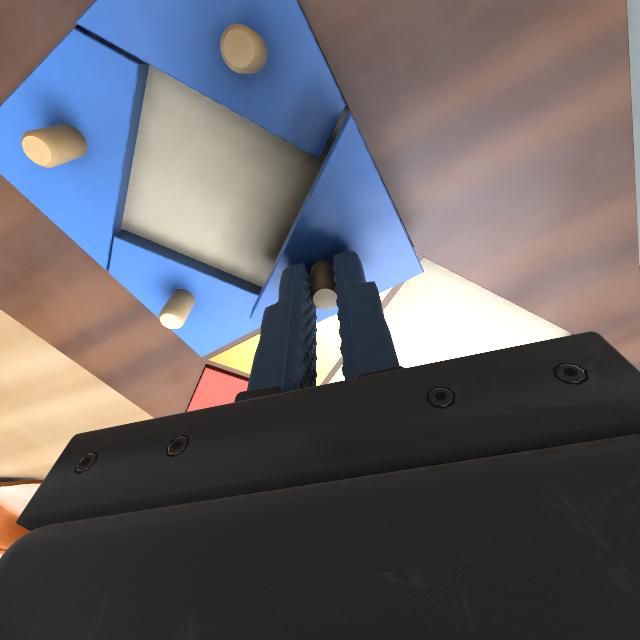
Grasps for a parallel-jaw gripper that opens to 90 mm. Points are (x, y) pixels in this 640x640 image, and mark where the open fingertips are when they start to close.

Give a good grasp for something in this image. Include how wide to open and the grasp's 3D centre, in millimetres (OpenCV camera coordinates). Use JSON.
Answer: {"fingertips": [[35, 93], [90, 185]], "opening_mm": 35, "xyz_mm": [-107, -75, 142]}

